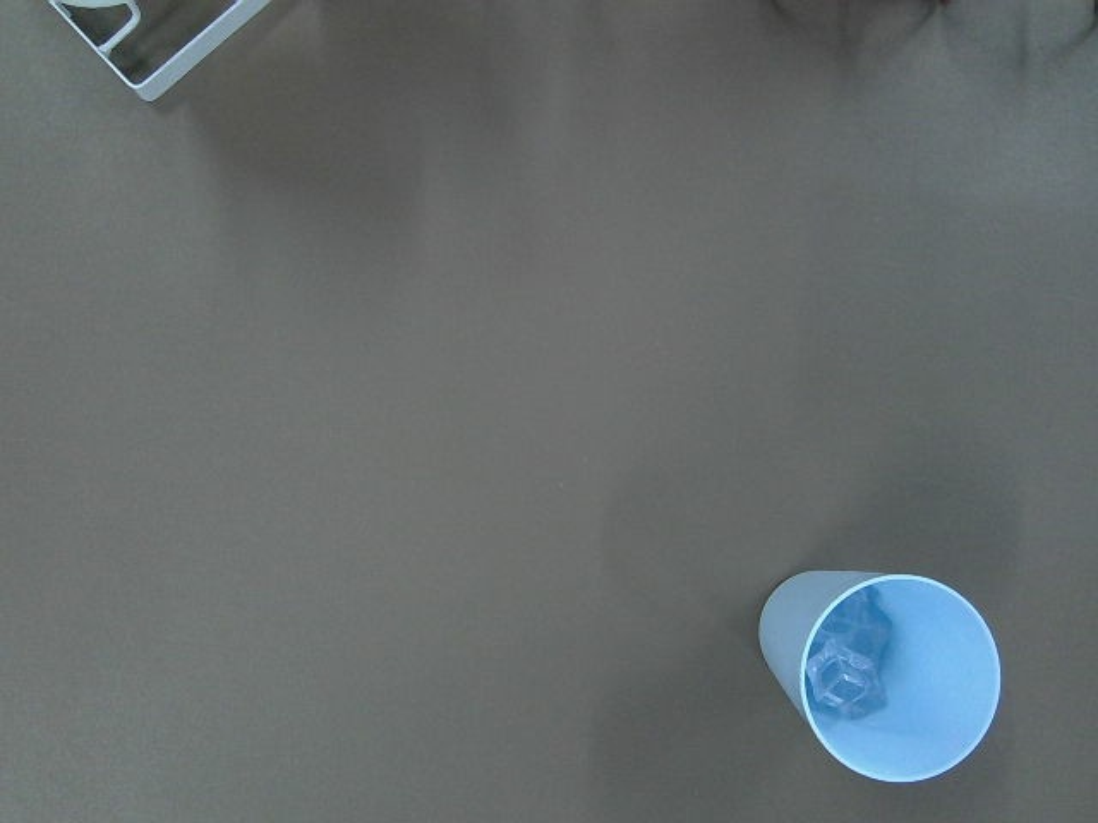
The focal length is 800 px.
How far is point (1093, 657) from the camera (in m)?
0.386
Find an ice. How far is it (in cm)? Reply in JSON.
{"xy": [851, 660], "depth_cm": 36.6}
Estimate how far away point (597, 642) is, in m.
0.371
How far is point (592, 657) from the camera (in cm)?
37.1
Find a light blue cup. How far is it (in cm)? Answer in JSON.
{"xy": [884, 678], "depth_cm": 36.2}
